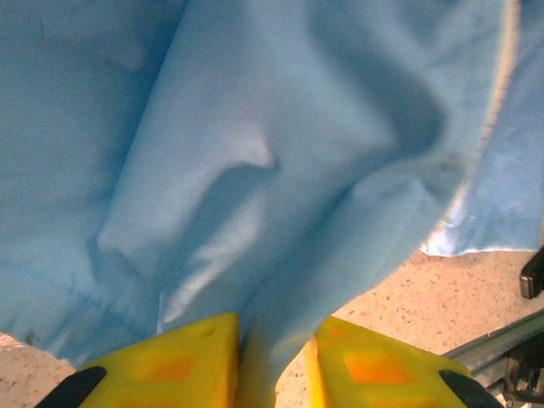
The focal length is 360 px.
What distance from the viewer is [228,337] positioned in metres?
0.08

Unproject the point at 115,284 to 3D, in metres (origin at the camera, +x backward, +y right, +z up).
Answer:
(-0.139, -0.062, -0.032)

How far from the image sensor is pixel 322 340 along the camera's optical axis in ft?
0.24

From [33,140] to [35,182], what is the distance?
15 millimetres

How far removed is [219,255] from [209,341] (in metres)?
0.05

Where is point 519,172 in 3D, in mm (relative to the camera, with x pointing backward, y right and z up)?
(-259, 180, 23)

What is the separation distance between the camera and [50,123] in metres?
0.13

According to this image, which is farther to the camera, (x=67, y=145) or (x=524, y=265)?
(x=524, y=265)

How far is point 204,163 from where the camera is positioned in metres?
0.12

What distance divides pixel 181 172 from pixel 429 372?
0.301 feet

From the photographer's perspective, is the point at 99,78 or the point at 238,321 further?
the point at 99,78

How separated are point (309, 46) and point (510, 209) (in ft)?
0.75

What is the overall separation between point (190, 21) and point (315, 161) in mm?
59

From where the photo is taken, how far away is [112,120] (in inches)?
5.34

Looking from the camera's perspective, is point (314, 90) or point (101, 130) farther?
point (101, 130)

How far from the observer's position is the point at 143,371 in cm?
6.7

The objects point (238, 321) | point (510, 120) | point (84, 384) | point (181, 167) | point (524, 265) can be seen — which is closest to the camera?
point (84, 384)

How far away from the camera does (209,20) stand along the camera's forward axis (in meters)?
0.11

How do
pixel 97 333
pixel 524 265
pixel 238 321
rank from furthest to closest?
pixel 524 265 → pixel 97 333 → pixel 238 321

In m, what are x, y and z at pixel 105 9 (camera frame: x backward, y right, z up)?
(-0.126, -0.061, 0.071)

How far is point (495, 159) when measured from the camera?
0.820 feet

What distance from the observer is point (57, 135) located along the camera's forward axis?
12.8 centimetres

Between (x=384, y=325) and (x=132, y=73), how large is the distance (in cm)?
22.6
